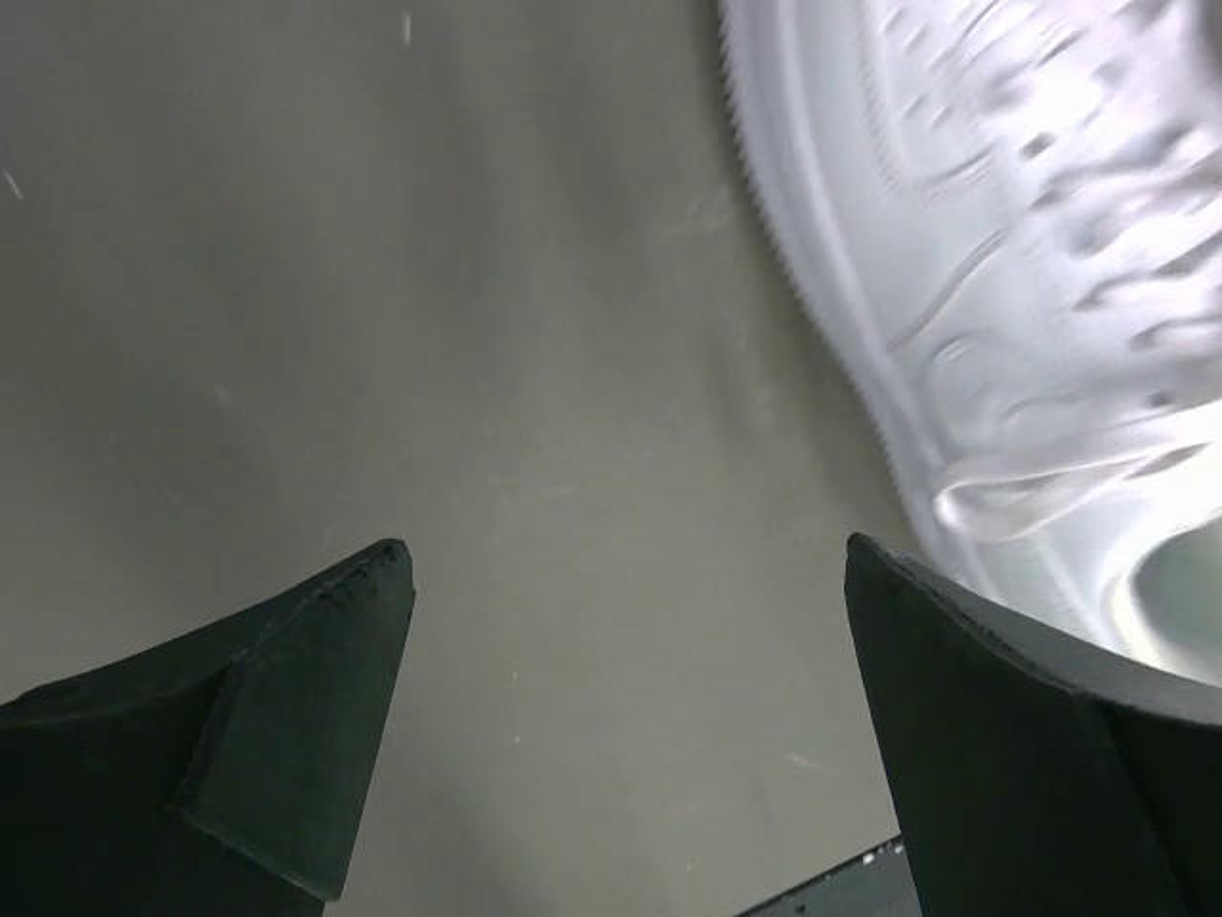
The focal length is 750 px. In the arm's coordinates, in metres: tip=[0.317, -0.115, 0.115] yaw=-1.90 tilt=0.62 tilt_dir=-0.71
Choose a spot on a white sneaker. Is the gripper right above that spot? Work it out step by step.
White sneaker: at (986, 176)
Where the gripper would land: (551, 432)
Gap right in the image ~ 0.097 m
Gap up in the image ~ 0.073 m
Image right, in the arm's axes = (cos(yaw), sin(yaw)) = (cos(-1.90), sin(-1.90)) = (-0.323, -0.946)
Image up, in the arm's axes = (-sin(yaw), cos(yaw)) = (0.946, -0.323)
Move = gap right * image right + gap up * image up = 0.097 * (-0.323, -0.946) + 0.073 * (0.946, -0.323) = (0.038, -0.115) m
Target = tip + move = (0.317, -0.115) + (0.038, -0.115) = (0.355, -0.230) m
Length of the move = sqrt(0.038**2 + (-0.115)**2) = 0.121 m
Lined up (within 0.02 m)? 0.121 >= 0.02, so no
